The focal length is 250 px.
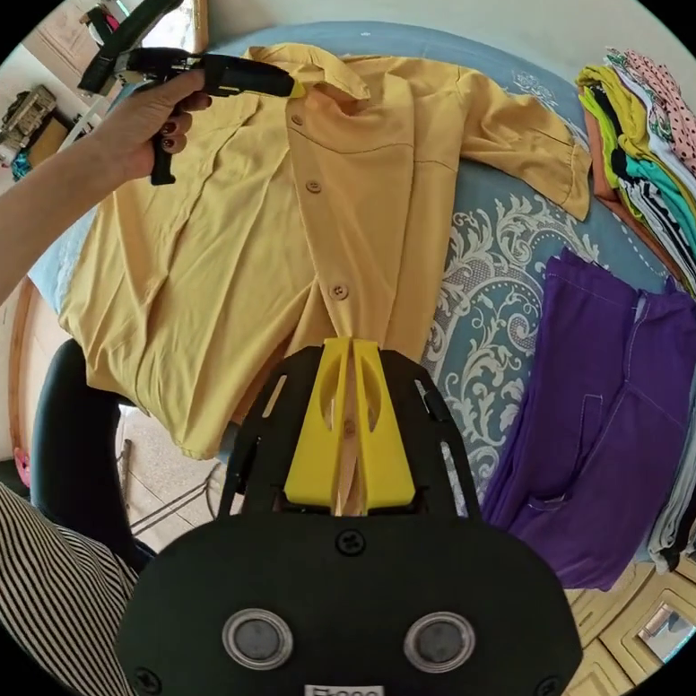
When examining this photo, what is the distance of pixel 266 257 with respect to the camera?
0.290 m

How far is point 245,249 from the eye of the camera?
0.295 metres

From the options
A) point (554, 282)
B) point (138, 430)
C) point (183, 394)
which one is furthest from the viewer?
point (138, 430)

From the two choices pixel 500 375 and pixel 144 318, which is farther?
pixel 144 318

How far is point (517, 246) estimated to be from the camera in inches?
10.44

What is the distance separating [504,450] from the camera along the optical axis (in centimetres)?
24.0

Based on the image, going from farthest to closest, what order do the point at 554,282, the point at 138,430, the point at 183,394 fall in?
the point at 138,430, the point at 183,394, the point at 554,282

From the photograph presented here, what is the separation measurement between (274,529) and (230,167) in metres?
0.460

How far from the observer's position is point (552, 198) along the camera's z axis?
0.862ft

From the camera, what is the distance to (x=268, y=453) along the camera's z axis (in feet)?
0.223

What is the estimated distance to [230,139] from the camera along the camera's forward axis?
32.4cm

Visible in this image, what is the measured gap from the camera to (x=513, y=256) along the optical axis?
26.5 centimetres

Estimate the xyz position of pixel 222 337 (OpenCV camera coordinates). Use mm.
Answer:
(-152, -13, 284)

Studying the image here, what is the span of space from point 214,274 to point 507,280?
1.215 feet

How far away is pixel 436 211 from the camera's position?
0.252m

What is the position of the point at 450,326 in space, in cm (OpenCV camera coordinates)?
(11.4, -2.4, 26.6)

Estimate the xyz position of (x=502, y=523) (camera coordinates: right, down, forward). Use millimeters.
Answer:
(175, 200, 212)

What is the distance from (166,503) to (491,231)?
1560mm

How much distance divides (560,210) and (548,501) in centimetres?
40.1

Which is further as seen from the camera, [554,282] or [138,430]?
[138,430]

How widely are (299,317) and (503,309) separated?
238mm

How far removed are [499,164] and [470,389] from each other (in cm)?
32.0
